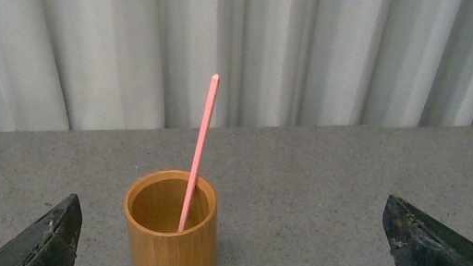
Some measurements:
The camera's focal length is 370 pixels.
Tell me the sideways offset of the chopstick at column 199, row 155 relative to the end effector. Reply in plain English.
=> Lining my fingers up with the chopstick at column 199, row 155 takes a sideways move of 0.5 cm left.
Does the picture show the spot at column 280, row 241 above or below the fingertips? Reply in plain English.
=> The spot at column 280, row 241 appears below the fingertips in the picture.
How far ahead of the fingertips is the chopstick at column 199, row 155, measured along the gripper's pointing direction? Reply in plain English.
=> In the pointing direction, the distance still to close between the jaws and the chopstick at column 199, row 155 is 19.8 cm.
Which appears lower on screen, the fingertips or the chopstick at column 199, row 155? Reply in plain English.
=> The fingertips are lower in the image.
